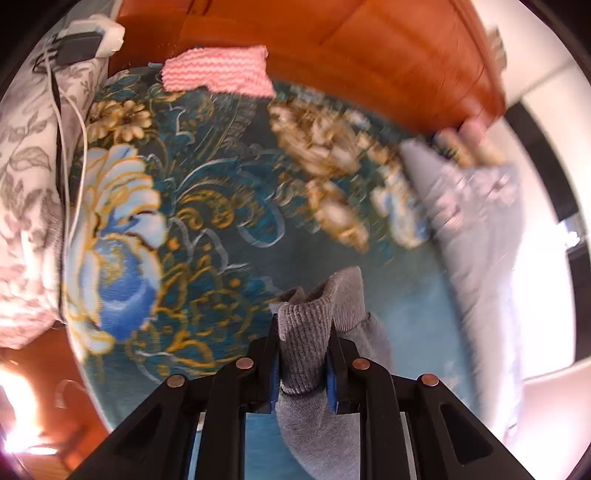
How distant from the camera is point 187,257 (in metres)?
0.197

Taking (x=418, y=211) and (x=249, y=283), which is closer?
(x=249, y=283)

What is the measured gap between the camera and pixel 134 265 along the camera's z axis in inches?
6.46

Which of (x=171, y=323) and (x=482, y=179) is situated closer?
(x=171, y=323)

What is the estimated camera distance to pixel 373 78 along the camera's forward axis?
44.9 centimetres

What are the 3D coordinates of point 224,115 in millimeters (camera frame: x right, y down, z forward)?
(-112, -215, 277)

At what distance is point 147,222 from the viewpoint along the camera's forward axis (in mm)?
181

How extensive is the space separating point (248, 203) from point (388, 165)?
406 mm

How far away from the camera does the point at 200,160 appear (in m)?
0.235

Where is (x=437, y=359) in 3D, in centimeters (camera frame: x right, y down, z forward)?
(27.4, 19.8, 35.8)

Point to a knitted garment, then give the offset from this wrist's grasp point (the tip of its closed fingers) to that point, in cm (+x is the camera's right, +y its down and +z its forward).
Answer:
(307, 332), offset (0.3, -0.5, -4.2)

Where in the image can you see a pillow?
[26,185]

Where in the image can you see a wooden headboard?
(369, 55)

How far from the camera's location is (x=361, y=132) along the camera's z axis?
1.592ft

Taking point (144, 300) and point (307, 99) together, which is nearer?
point (144, 300)

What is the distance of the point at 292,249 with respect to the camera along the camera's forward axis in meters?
0.269

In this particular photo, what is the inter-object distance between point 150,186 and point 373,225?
0.341 m

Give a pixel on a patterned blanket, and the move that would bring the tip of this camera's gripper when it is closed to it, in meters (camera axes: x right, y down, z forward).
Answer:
[207,207], offset (-0.098, -0.091, 0.094)

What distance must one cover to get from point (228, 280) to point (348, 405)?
17.5cm

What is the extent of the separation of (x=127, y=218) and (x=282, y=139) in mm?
258

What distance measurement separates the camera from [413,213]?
484 millimetres
